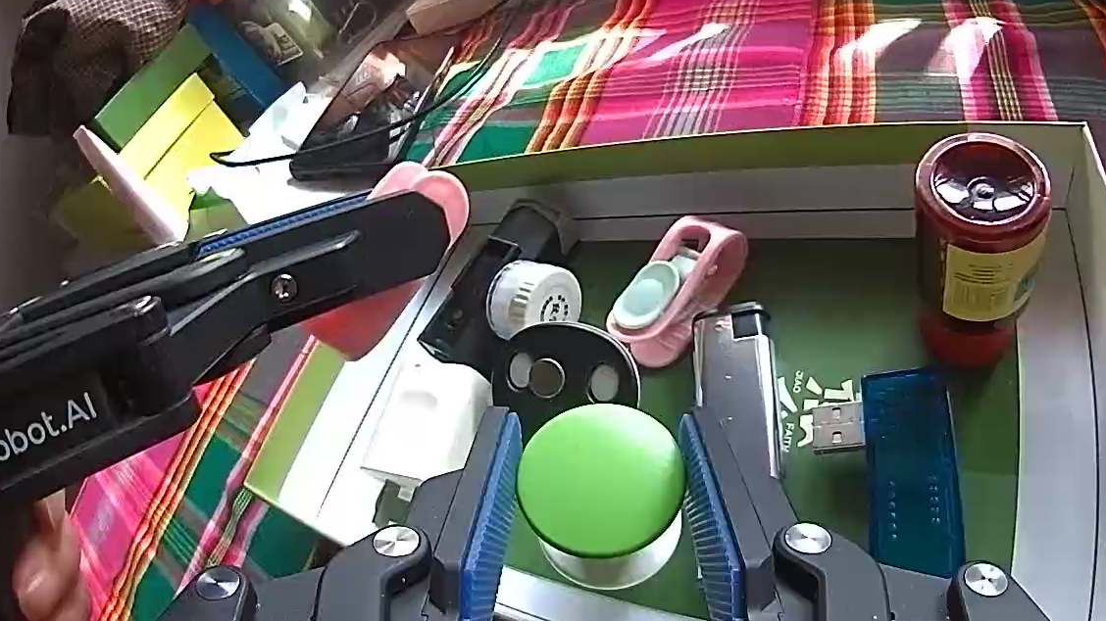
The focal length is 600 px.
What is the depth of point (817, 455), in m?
0.135
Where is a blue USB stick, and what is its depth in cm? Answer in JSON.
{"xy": [907, 460], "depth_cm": 11.8}
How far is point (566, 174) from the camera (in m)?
0.217
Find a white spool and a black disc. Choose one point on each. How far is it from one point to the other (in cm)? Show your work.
White spool: pixel (534, 294), depth ~ 18.2 cm
Black disc: pixel (564, 372), depth ~ 15.8 cm
Gap in the image plane ~ 2.2 cm
Depth gap = 18.2 - 15.8 = 2.4 cm
Total distance = sqrt(gap in the image plane**2 + depth gap**2) = sqrt(2.2**2 + 2.4**2) = 3.3 cm
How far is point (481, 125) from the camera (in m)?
0.311
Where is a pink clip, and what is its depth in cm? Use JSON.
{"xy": [677, 289], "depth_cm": 16.8}
